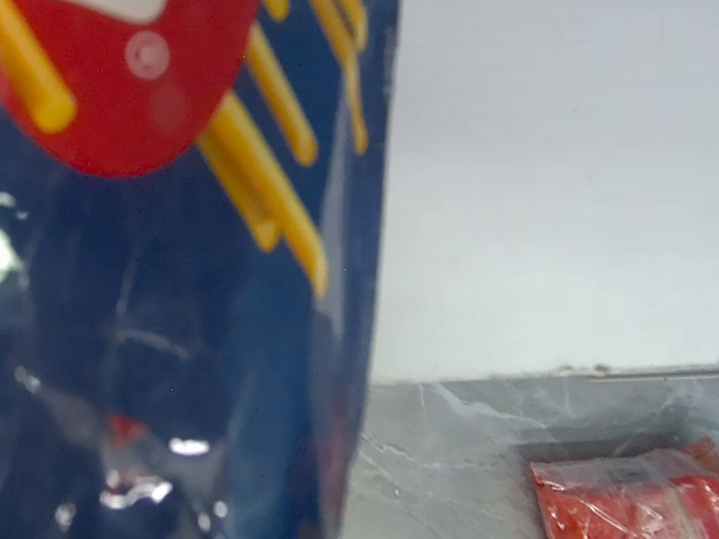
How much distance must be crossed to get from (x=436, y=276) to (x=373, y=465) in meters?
0.180

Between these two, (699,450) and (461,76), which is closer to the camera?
(461,76)

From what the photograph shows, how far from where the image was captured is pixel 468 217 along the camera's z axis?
13.8 centimetres

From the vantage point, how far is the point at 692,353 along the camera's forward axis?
15.2 centimetres

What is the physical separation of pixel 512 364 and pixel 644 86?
6.8 cm

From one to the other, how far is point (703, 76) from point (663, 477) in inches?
7.69

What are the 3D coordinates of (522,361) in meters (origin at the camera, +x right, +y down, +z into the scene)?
(0.027, 0.015, 0.137)

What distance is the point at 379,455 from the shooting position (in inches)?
11.72

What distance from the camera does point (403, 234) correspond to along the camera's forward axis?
13.1 cm

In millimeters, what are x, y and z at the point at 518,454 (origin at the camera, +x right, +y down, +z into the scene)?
(60, 72, 325)

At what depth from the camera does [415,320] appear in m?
0.129

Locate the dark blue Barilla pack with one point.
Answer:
(127,206)

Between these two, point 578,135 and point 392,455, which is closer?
point 578,135

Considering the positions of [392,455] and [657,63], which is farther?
[392,455]

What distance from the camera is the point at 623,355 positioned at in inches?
5.74

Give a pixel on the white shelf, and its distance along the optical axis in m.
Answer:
(655, 15), 0.168 m

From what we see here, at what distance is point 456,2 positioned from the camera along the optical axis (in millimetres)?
148

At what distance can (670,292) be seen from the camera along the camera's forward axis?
15.3 cm
